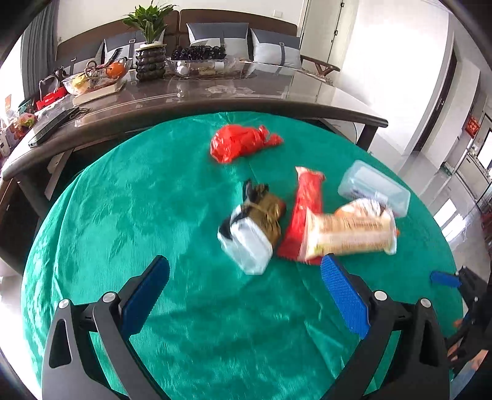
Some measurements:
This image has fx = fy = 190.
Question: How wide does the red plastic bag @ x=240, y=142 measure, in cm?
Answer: Around 4.5 centimetres across.

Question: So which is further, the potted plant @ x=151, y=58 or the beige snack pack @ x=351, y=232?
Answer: My answer is the potted plant.

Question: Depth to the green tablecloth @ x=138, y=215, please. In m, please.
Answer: 0.171 metres from the camera.

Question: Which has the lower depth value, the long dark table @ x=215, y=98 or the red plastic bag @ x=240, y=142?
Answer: That's the red plastic bag.

